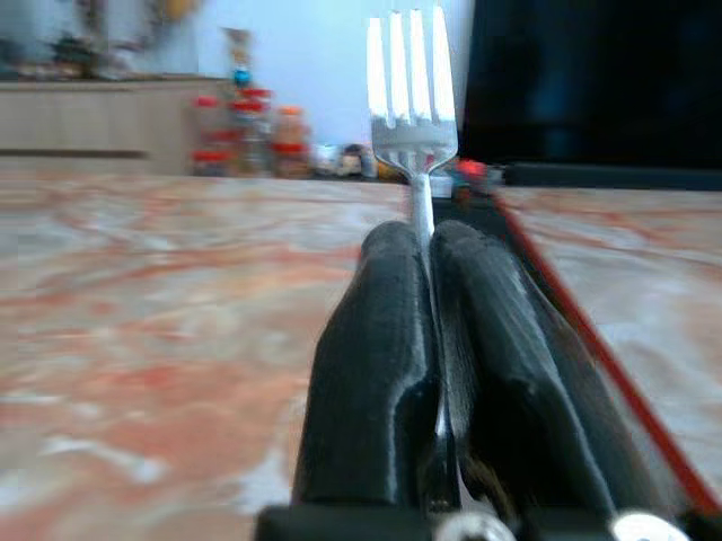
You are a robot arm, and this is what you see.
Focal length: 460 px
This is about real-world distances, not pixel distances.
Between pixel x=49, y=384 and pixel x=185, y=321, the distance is 9.8 centimetres.
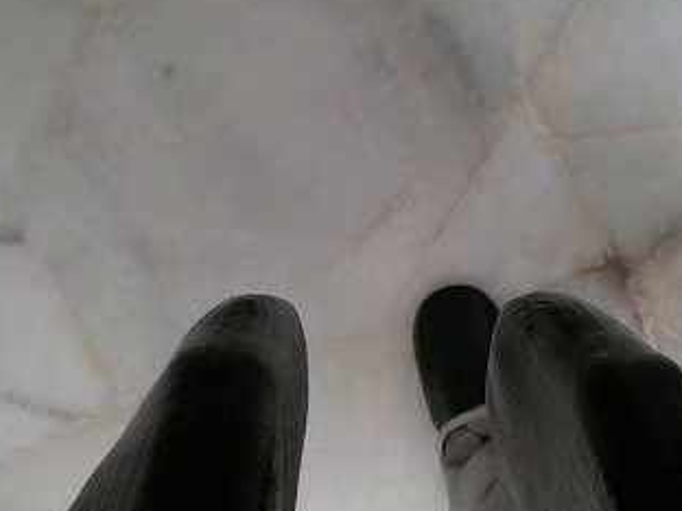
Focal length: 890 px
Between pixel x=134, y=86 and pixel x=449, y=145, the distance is 25.3 centimetres.
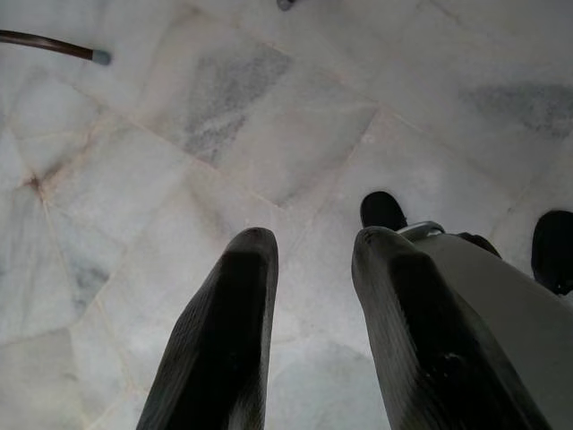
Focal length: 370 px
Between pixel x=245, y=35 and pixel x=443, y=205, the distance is 48.3 centimetres.
